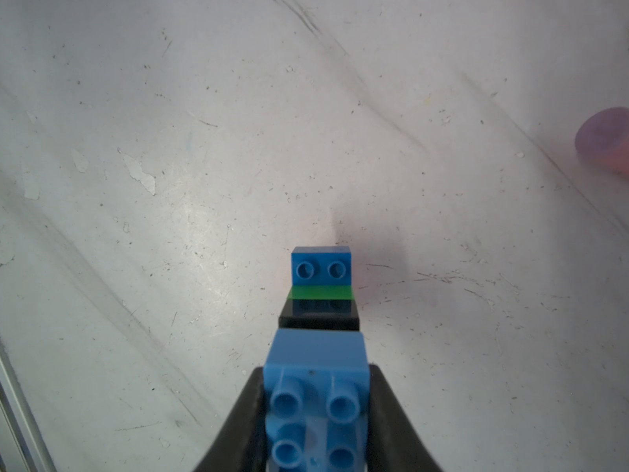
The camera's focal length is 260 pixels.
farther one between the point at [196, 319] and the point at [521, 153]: the point at [196, 319]
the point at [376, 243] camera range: 19 cm
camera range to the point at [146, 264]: 21 cm
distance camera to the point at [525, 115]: 18 cm
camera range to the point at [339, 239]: 19 cm
